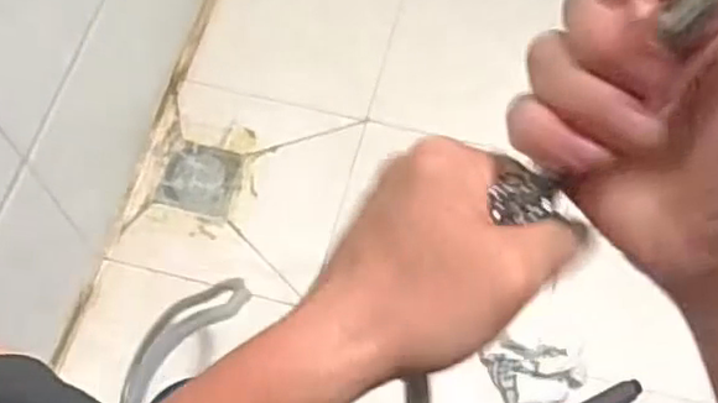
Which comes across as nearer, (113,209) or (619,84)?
(619,84)

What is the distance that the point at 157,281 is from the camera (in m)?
0.991

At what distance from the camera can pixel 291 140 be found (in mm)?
1091

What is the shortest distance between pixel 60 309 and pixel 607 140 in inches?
29.89

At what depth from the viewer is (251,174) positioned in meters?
1.070

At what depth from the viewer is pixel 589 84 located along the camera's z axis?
0.280 m

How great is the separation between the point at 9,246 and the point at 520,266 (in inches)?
25.59

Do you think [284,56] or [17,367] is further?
[284,56]

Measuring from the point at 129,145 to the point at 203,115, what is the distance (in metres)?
0.114

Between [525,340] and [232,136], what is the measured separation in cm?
48.2

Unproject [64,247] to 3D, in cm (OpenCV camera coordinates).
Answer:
(-33.1, 5.3, 87.9)

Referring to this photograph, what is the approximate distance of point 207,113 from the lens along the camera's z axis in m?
1.108

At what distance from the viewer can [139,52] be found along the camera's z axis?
1047 mm

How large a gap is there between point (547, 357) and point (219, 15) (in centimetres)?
68.5

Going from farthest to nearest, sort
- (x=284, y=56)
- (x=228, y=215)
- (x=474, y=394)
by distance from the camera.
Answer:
(x=284, y=56) → (x=228, y=215) → (x=474, y=394)

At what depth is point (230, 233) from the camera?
40.48 inches

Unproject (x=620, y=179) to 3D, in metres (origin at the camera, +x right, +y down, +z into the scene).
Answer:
(0.099, -0.008, 0.299)

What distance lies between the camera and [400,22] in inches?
46.46

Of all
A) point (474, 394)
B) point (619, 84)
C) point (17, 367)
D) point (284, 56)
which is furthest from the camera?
point (284, 56)

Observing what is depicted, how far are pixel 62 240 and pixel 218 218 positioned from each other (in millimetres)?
222

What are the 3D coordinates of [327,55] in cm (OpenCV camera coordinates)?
(-4.6, -21.2, 115.9)

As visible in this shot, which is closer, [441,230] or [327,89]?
[441,230]

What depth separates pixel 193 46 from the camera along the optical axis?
1154mm
